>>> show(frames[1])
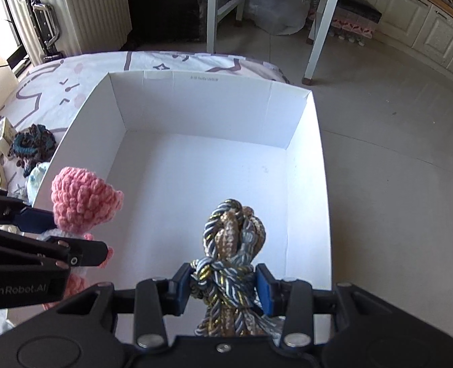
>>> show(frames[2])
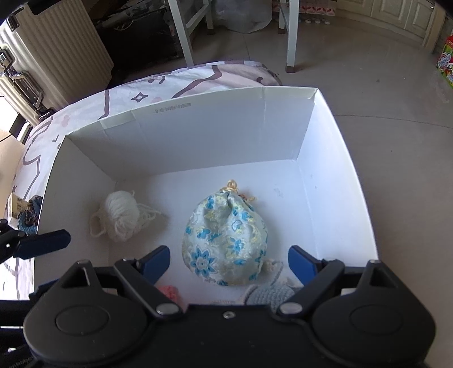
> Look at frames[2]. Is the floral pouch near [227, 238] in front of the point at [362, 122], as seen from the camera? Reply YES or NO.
YES
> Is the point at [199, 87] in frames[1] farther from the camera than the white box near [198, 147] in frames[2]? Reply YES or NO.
YES
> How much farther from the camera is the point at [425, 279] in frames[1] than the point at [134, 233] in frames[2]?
20.9 centimetres
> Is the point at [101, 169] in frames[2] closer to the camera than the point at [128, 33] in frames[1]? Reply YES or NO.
YES
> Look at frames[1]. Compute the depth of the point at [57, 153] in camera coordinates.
approx. 21.0 centimetres
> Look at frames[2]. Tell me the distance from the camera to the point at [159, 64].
approx. 68.7 centimetres
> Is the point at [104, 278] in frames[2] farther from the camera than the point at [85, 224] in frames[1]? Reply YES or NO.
NO
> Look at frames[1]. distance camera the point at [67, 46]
approx. 51.3 centimetres
